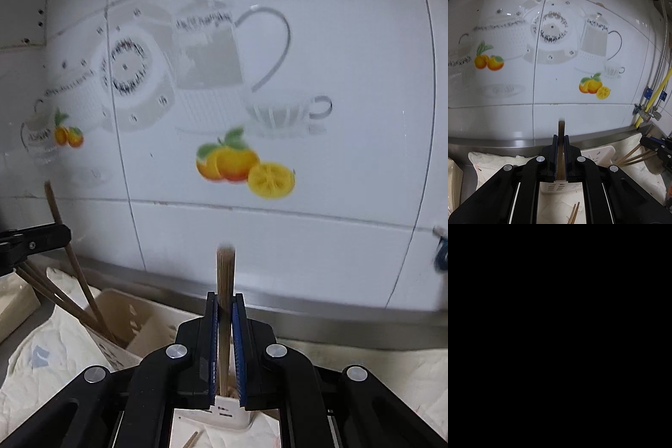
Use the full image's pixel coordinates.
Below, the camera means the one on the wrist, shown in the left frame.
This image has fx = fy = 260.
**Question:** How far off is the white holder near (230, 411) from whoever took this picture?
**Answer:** 214 mm or so.

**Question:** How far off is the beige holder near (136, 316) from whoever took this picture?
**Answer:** 283 mm or so.

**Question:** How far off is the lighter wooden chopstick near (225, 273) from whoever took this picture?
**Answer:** 105 mm or so.

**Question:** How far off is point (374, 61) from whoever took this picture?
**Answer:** 164 mm or so.

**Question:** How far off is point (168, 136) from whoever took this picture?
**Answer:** 260 mm or so.

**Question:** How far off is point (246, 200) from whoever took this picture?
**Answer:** 266 mm or so.

